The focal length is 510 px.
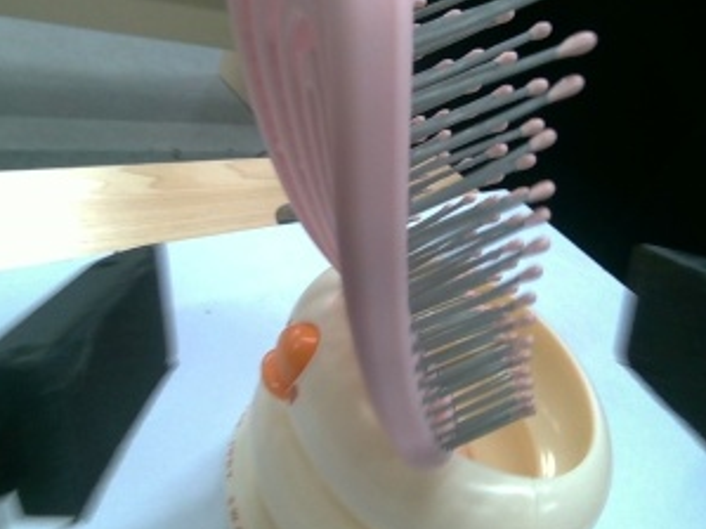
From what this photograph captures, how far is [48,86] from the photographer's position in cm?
156.7

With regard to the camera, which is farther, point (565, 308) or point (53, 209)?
point (565, 308)

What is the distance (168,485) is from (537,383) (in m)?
0.135

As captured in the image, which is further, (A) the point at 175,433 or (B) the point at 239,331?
(B) the point at 239,331

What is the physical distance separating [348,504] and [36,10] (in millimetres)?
1402

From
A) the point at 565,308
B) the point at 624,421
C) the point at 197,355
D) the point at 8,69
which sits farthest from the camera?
the point at 8,69

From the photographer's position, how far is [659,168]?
0.826 metres

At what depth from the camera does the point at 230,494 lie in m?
0.169

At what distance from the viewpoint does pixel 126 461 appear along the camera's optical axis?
18.5cm

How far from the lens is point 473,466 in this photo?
12.0 cm

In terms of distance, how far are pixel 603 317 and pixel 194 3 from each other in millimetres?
1343

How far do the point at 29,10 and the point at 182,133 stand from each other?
0.574 meters

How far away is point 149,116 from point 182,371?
163.8 cm

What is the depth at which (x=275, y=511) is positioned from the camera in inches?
5.82

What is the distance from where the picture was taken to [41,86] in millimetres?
1552

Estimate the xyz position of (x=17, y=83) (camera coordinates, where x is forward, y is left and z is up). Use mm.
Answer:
(1508, 1014, 546)

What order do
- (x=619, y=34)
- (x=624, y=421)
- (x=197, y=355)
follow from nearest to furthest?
(x=197, y=355) < (x=624, y=421) < (x=619, y=34)

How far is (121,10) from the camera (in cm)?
124.7

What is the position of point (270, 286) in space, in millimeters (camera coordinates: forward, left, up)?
(284, 46, -12)

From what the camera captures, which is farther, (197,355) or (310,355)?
(197,355)

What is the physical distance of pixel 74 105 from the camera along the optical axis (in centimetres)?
154.2

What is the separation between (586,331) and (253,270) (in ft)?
0.811

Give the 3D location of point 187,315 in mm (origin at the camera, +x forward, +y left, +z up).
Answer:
(246, 80, -24)
